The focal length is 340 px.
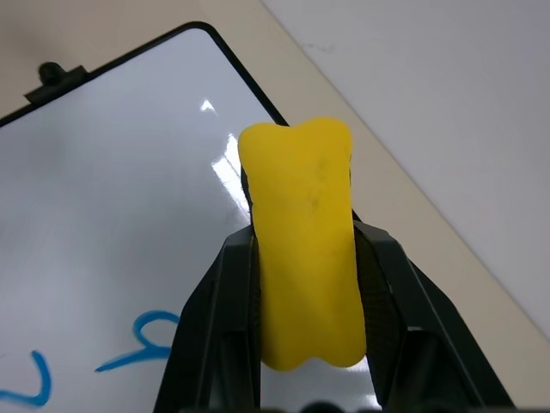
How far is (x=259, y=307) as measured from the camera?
3.09 inches

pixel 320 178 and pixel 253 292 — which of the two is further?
pixel 320 178

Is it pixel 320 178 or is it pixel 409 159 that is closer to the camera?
pixel 320 178

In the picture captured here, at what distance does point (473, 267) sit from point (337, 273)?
0.436 feet

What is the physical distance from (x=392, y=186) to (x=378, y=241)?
0.119 metres

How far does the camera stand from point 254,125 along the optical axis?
94 millimetres

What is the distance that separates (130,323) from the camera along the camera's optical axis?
14.6cm

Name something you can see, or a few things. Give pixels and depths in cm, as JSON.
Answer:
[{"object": "small yellow eraser block", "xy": [307, 259], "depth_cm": 8.3}]

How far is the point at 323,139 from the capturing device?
94 mm

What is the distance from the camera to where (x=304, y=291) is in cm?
8.2

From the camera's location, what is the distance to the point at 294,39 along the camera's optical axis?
0.210 metres

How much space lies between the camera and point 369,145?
19.5cm

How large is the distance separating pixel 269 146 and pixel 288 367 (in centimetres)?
5.6

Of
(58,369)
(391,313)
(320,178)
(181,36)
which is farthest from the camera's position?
(181,36)

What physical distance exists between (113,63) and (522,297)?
250 mm

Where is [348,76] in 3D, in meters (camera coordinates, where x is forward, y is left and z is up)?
(0.208, -0.048, 0.080)

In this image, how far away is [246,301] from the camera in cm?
6.5

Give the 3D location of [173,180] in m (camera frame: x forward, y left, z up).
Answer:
(0.164, 0.047, 0.012)
